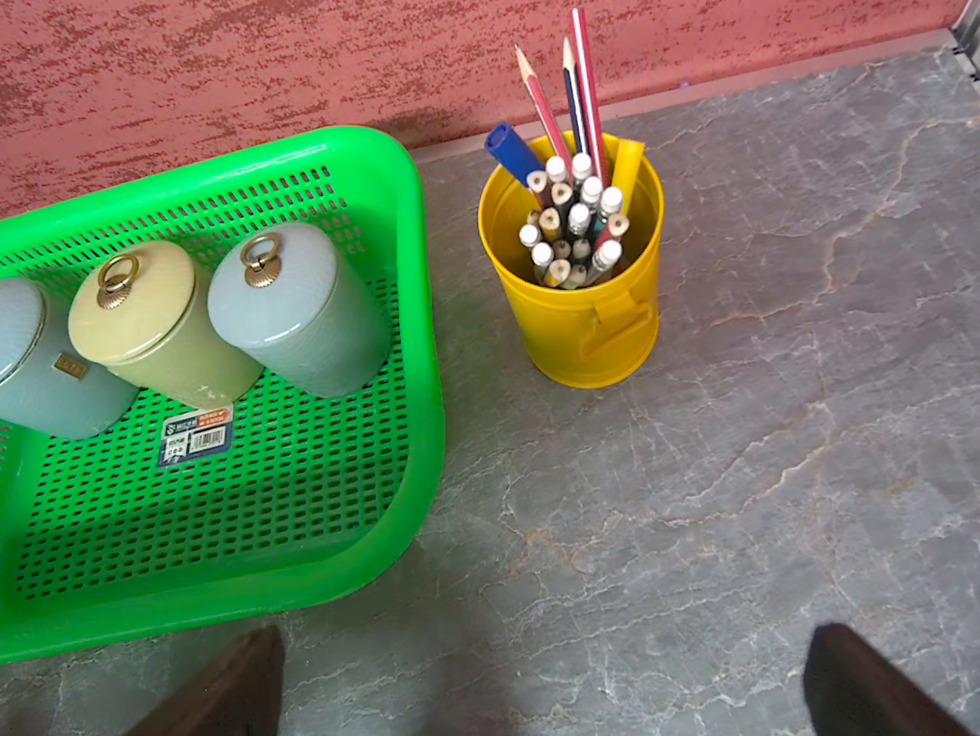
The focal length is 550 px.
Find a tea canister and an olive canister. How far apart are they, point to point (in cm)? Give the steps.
Tea canister: at (1, 366), depth: about 33.0 cm
Olive canister: at (137, 314), depth: about 32.2 cm
Gap in the image plane: about 9.2 cm
Depth gap = 33.0 - 32.2 = 0.8 cm
Distance = sqrt(gap in the image plane^2 + depth gap^2) = sqrt(9.2^2 + 0.8^2) = 9.2 cm
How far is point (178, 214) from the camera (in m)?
0.37
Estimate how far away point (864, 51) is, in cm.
44.2
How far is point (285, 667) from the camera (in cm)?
31.9
